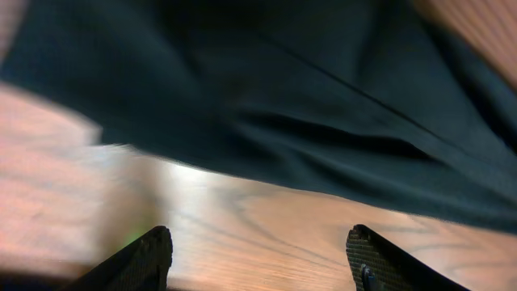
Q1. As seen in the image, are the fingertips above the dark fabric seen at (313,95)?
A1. no

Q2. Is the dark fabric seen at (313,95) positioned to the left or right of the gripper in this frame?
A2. right

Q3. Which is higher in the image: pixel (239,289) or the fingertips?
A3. the fingertips

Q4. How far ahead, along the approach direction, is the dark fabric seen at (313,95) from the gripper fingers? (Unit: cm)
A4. 7.0

